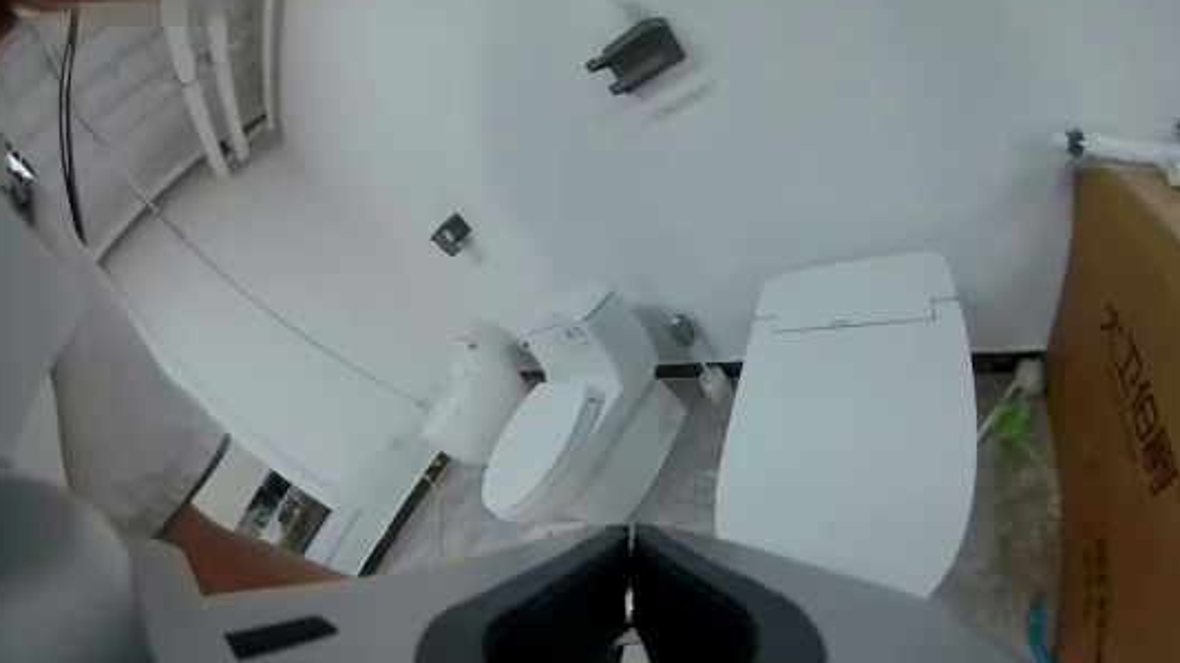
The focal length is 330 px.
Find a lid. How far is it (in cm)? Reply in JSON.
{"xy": [546, 432], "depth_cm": 94.5}
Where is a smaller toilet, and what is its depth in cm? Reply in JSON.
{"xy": [591, 434], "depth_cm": 92.8}
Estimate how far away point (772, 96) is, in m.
0.535
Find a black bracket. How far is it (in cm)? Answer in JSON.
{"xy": [646, 58], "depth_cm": 54.6}
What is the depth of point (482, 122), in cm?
86.7
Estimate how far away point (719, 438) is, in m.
1.145
